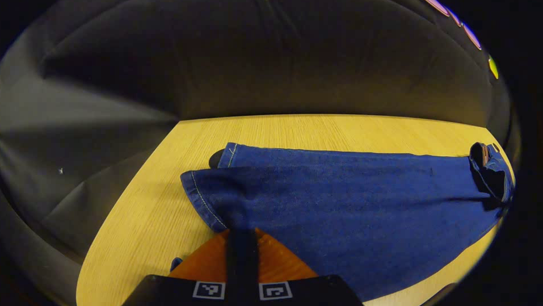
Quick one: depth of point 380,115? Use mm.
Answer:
About 340 millimetres.
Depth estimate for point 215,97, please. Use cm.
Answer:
28.9 centimetres or so.
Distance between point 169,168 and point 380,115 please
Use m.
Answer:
The distance is about 0.419 metres.
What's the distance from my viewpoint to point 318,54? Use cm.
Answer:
21.8 centimetres, roughly.
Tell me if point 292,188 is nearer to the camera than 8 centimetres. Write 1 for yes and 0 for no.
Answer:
0
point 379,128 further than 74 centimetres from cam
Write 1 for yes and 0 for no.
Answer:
0
